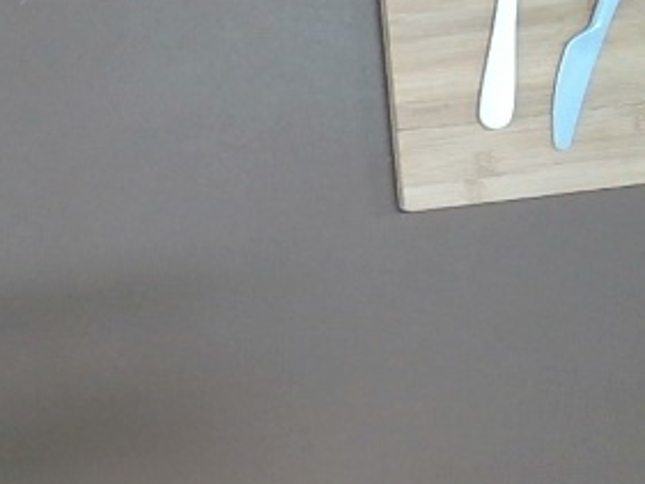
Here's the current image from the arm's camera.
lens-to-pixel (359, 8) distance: 61.7 cm
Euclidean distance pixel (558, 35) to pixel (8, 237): 39.7 cm
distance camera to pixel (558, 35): 62.3 cm
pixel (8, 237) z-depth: 60.1 cm
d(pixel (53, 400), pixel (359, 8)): 34.6 cm
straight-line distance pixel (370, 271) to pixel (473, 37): 17.0 cm
